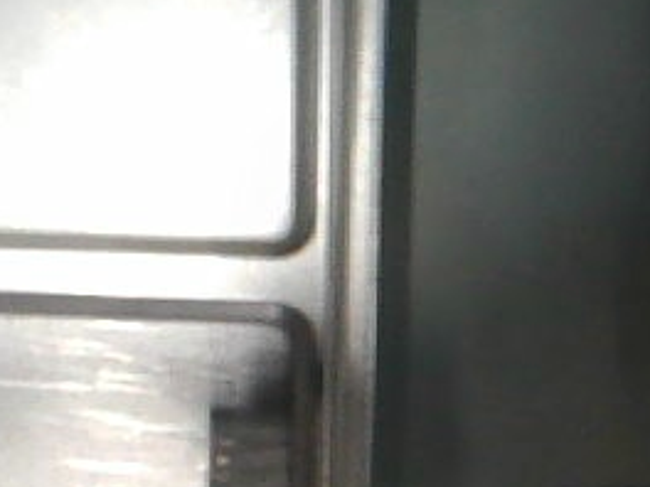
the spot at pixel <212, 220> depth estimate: 14.4 cm
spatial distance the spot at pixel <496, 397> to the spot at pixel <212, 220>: 4.2 cm
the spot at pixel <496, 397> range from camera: 15.3 cm
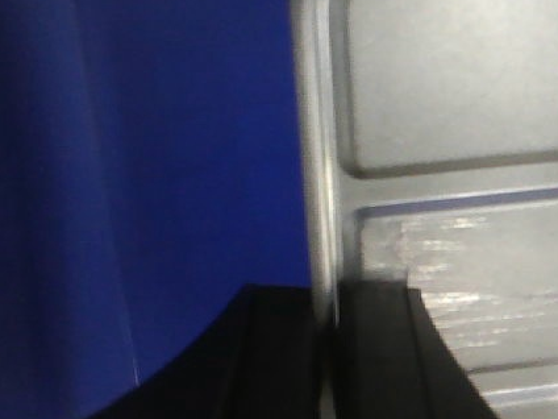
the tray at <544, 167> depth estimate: 13.2 cm
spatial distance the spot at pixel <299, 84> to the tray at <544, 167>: 5.7 cm
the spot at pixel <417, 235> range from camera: 13.3 cm
